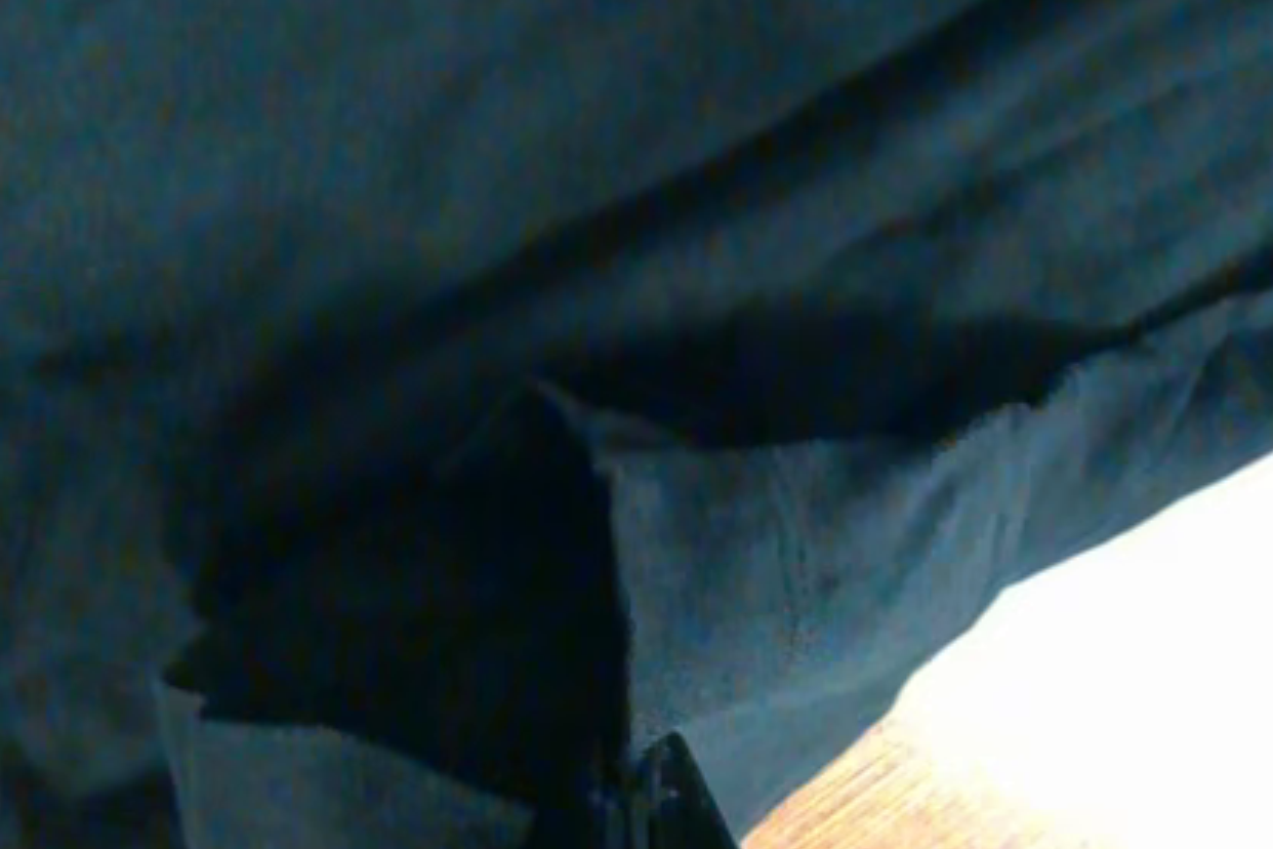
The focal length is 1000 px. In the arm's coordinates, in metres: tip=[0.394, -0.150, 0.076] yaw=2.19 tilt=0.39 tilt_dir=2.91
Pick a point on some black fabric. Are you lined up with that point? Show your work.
Black fabric: pixel (428, 315)
Spot straight below the gripper: (500, 550)
Offset right in the image ≈ -0.009 m
Offset up in the image ≈ 0.038 m
Image right, in the arm's axes = (cos(yaw), sin(yaw)) = (cos(2.19), sin(2.19)) = (-0.580, 0.814)
Image up, in the arm's axes = (-sin(yaw), cos(yaw)) = (-0.814, -0.580)
Move = offset right * image right + offset up * image up = -0.009 * (-0.580, 0.814) + 0.038 * (-0.814, -0.580) = (-0.026, -0.029) m
Goal = tip + move = (0.394, -0.150) + (-0.026, -0.029) = (0.368, -0.179) m
Length of the move = sqrt((-0.026)^2 + (-0.029)^2) = 0.039 m
Lined up (within 0.02 m)? 0.039 >= 0.02, so no
